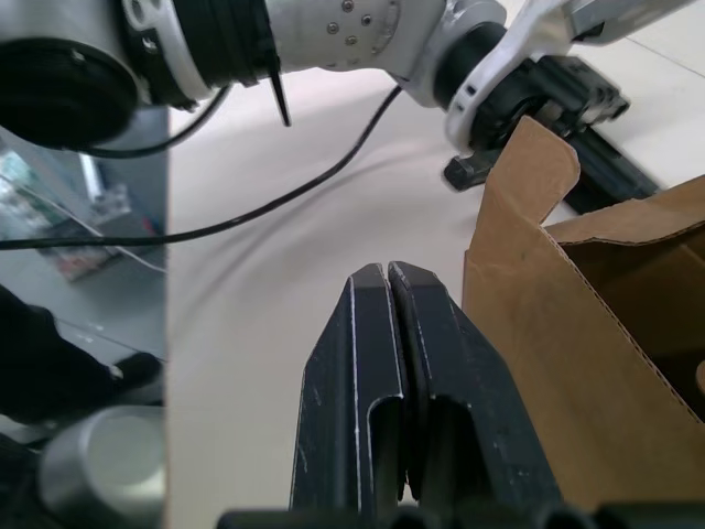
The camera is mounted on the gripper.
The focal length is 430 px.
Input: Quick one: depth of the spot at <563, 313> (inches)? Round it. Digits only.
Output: 4
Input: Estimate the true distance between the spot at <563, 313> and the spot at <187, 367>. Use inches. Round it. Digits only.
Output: 8
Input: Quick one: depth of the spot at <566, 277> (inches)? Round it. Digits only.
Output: 4
